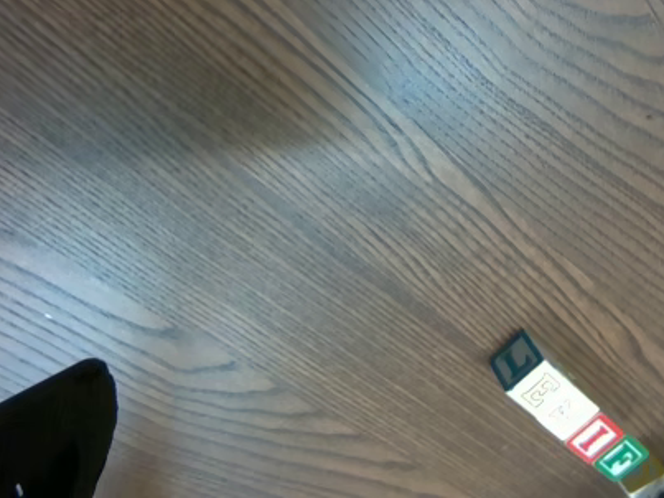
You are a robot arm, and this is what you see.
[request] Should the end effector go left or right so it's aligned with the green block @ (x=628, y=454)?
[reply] right
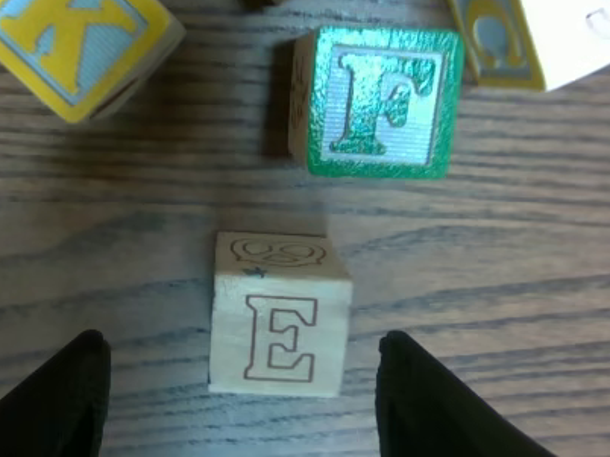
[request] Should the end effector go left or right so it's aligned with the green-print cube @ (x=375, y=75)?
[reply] right
